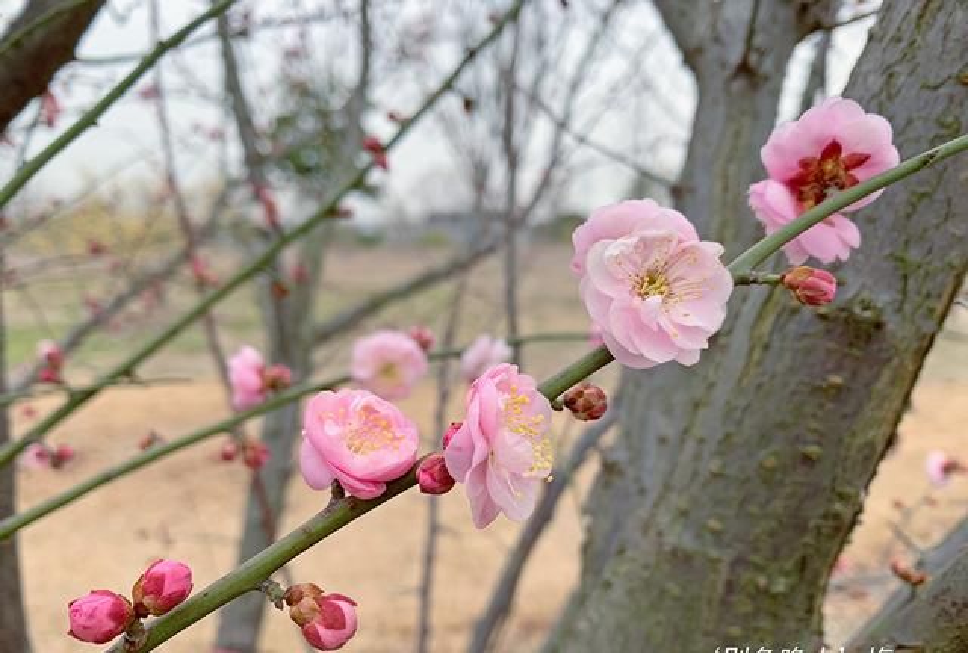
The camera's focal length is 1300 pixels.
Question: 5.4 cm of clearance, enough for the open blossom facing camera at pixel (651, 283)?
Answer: yes

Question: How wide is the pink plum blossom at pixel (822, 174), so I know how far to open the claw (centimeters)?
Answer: 2.2 cm

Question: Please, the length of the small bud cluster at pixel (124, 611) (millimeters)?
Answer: 19 mm

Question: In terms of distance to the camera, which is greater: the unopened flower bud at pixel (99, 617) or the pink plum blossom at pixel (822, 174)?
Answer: the pink plum blossom

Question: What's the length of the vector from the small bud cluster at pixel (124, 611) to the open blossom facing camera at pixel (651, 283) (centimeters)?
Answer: 9.3 cm

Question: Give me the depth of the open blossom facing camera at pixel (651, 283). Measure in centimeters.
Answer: 20.4 cm

